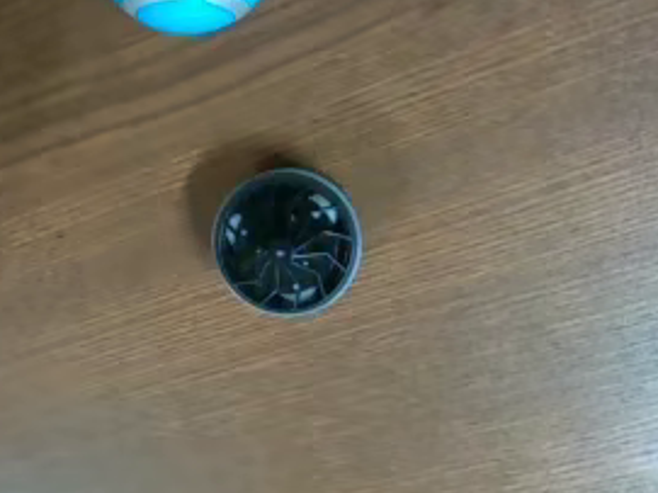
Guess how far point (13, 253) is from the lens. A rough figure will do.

It's about 31 centimetres away.

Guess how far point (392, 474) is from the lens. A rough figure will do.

It's about 31 centimetres away.

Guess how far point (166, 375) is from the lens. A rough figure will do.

It's about 31 centimetres away.

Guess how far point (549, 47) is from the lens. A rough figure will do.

It's about 28 centimetres away.

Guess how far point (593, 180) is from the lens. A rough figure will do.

It's about 29 centimetres away.

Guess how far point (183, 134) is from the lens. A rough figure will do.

It's about 30 centimetres away.

